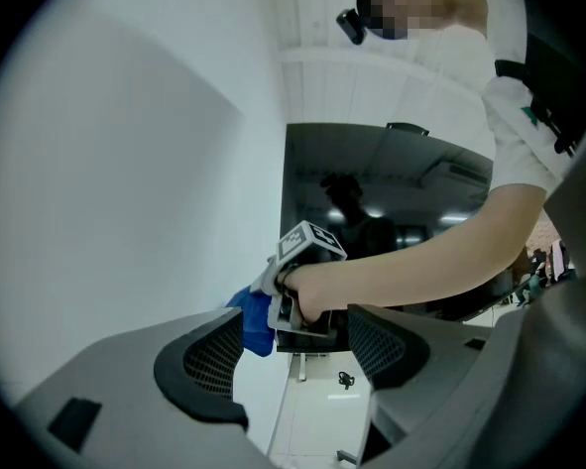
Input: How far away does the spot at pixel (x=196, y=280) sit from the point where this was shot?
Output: around 0.265 meters
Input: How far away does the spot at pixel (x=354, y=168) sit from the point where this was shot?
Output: around 0.413 meters
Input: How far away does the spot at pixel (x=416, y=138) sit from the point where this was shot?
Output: around 0.446 meters
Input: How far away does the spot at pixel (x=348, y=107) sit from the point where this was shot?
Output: around 1.361 meters
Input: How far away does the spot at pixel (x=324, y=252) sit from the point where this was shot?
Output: around 0.209 meters
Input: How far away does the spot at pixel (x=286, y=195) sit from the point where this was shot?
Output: around 0.401 meters
